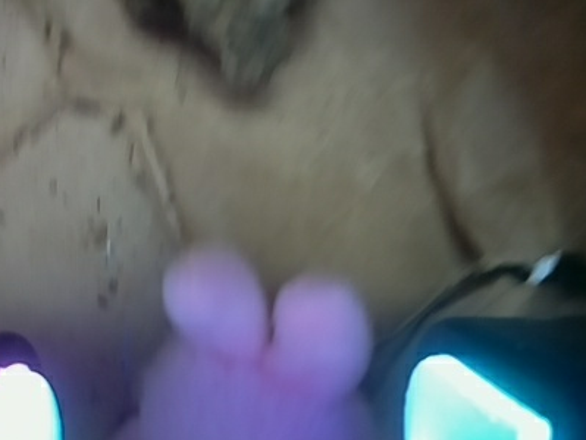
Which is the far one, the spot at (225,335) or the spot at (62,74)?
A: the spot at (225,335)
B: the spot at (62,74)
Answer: B
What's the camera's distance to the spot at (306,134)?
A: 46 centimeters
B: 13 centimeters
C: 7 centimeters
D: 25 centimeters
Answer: B
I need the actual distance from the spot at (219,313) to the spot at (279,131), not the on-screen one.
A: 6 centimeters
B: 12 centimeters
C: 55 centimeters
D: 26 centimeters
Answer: A
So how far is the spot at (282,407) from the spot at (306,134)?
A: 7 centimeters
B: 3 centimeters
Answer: A
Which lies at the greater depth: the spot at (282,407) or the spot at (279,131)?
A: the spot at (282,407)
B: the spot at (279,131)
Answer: B
